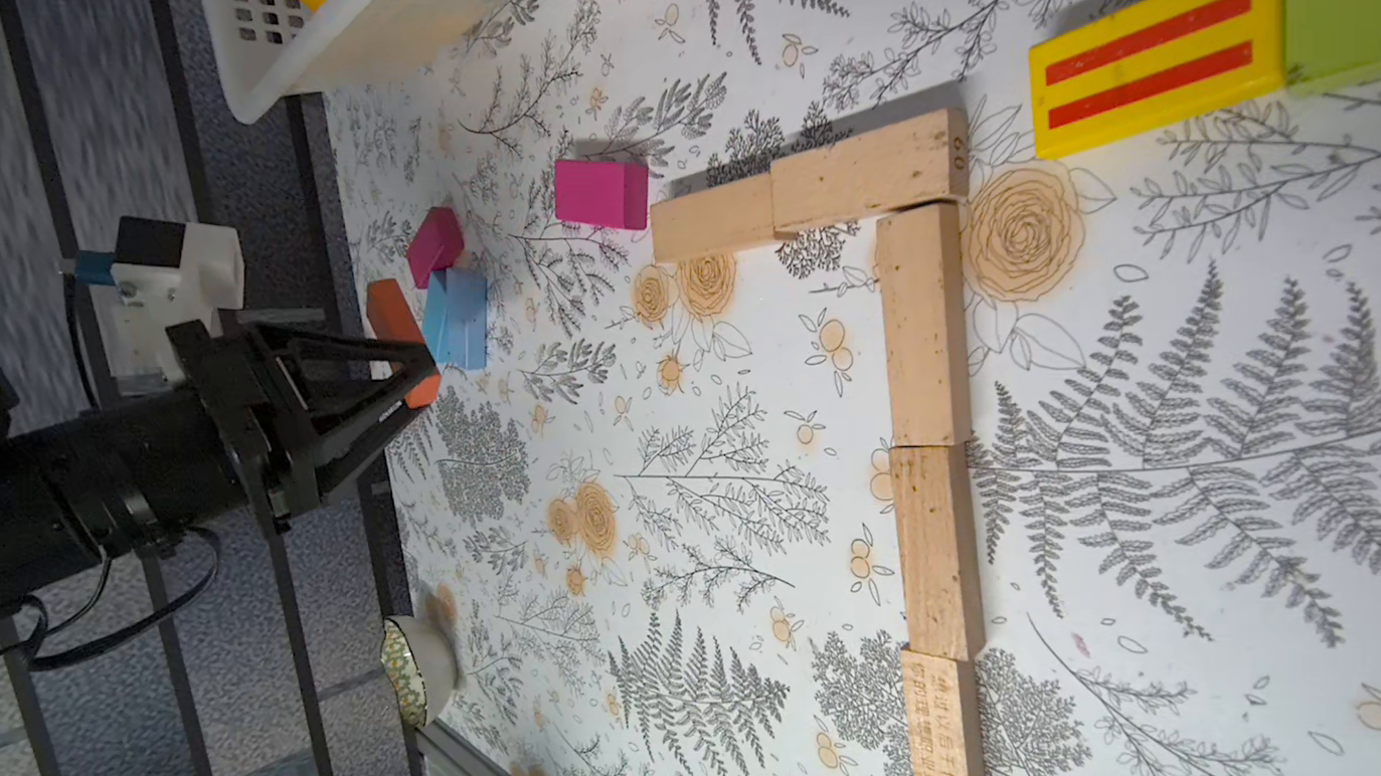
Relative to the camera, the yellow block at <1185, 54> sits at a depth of 172 mm.
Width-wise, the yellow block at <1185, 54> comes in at 30 mm.
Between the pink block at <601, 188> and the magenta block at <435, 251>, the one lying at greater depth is the magenta block.
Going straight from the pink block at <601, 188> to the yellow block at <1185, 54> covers 248 mm.
